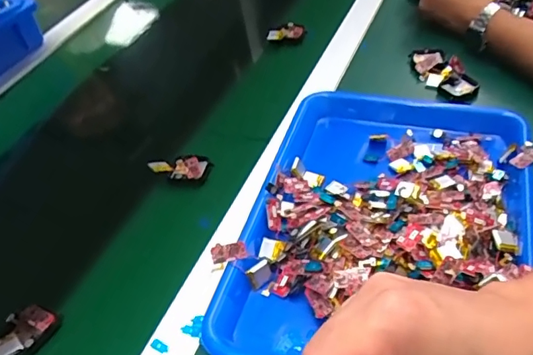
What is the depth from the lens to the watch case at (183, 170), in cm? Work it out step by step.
Edges: (147, 165), (210, 169)
True size parallel to the image plane: about 6.9 cm
Apparent size = sqrt((210 - 147)^2 + (169 - 165)^2) = 63 px
Focal length: about 480 px
Depth = focal length * true size / apparent size = 480 * 6.9 / 63 = 52.6 cm
